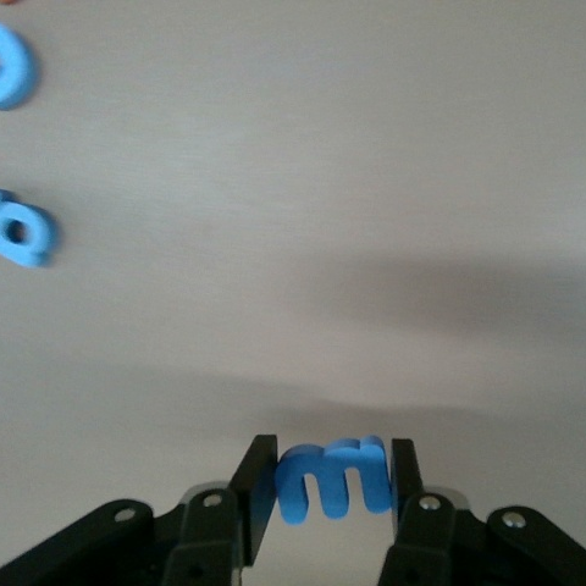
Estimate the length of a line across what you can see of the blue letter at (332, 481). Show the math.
Actual size ≈ 2.5 cm
Edges: (327, 444), (337, 519)
Size in pixels = √((337 − 327)² + (519 − 444)²) = 76 px
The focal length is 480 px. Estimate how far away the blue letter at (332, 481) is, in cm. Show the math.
Distance from the camera = focal length × actual size ÷ size in pixels = 480 × 2.5 ÷ 76 = 15.8 cm
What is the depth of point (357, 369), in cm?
22.6
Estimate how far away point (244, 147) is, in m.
0.213
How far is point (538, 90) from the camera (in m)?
0.208
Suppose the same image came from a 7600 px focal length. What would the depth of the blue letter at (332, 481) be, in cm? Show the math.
Distance from the camera = focal length × actual size ÷ size in pixels = 7600 × 2.5 ÷ 76 = 250.0 cm
